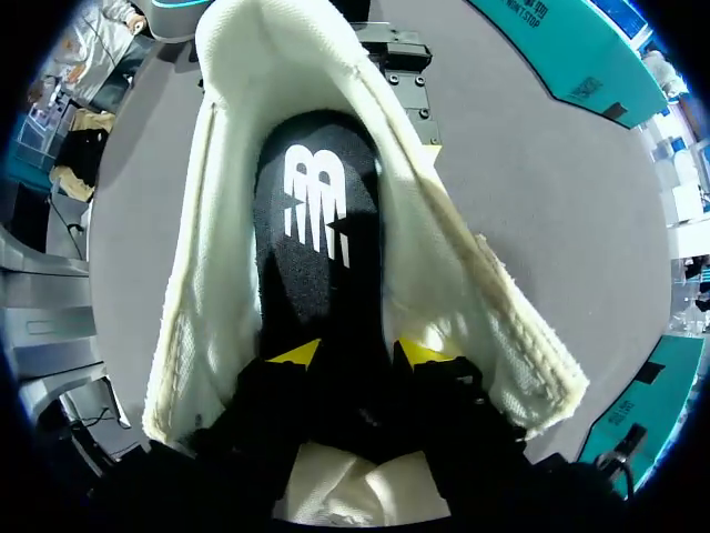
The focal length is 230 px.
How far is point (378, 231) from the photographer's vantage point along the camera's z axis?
0.355 feet

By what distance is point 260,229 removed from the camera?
0.357 feet

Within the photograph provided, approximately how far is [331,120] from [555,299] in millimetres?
200

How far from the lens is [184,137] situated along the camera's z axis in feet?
0.51

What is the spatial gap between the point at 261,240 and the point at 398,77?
11.0cm

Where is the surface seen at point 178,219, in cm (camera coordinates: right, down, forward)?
(-14.9, -3.0, 14.9)

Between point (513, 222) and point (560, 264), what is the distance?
0.06m

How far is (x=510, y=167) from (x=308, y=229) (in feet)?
0.51

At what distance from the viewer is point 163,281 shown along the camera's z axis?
0.478ft

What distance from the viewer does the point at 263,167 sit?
108mm

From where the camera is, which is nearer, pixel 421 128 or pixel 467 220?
pixel 421 128

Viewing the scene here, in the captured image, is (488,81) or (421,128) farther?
(488,81)

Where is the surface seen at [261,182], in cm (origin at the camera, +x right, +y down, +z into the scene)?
(-5.0, -3.7, 10.8)

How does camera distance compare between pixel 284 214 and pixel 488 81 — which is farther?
pixel 488 81

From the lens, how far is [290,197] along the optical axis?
107mm

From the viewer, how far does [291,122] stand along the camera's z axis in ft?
0.35

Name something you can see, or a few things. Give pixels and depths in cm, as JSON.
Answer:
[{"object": "black insole", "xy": [315, 212], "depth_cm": 10.6}]

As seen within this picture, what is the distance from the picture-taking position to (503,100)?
0.496 ft
